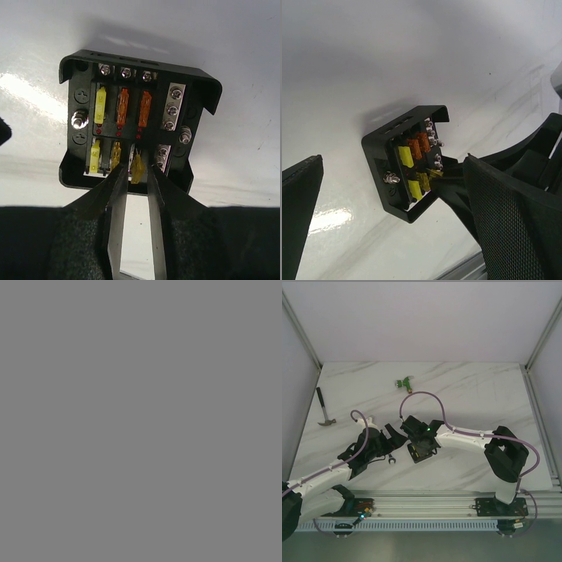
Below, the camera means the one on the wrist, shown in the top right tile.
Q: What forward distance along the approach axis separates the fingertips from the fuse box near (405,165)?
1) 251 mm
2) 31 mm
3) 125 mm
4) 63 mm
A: 2
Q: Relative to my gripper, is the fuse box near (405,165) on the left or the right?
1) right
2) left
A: 1
